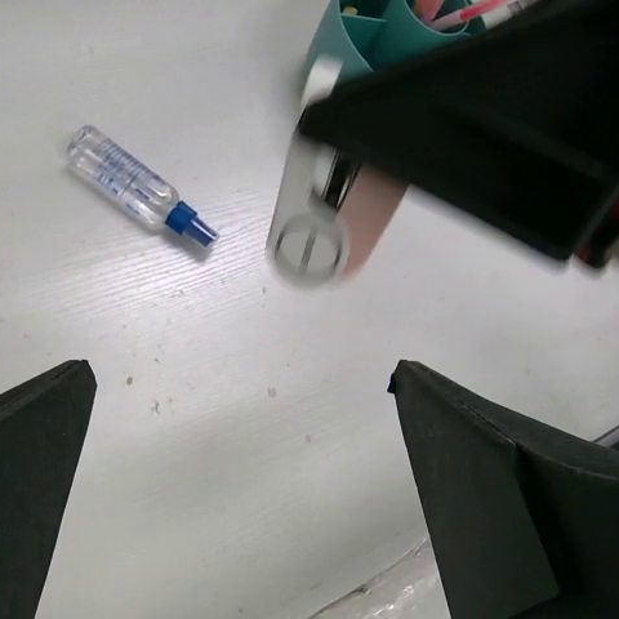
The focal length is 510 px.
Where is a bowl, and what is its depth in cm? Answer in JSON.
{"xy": [361, 43], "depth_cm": 41.7}
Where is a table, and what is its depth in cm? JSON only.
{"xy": [14, 323], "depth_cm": 35.4}
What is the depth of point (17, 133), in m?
0.39
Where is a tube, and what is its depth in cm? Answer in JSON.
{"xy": [134, 185], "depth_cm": 38.2}
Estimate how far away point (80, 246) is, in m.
0.38
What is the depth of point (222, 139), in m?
0.44
